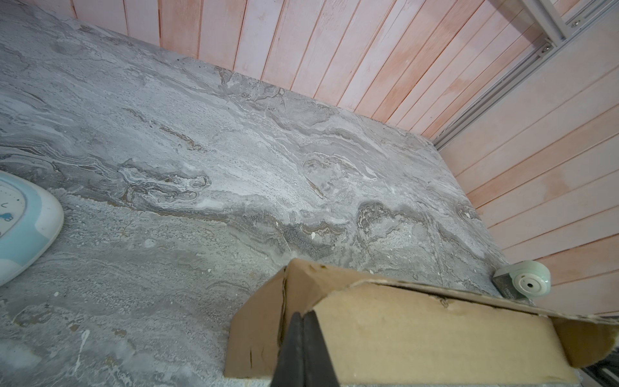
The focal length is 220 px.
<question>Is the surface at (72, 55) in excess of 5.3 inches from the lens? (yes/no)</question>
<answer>Yes</answer>
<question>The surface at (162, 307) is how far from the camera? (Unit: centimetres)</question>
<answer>Approximately 21.9 centimetres</answer>
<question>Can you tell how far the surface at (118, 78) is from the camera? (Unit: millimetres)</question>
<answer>Approximately 337 millimetres</answer>
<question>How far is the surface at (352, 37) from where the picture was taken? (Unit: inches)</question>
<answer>Approximately 19.4 inches</answer>
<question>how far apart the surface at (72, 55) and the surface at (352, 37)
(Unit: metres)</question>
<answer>Approximately 0.508 metres</answer>
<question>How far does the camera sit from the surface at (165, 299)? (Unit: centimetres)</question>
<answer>Approximately 22.4 centimetres</answer>
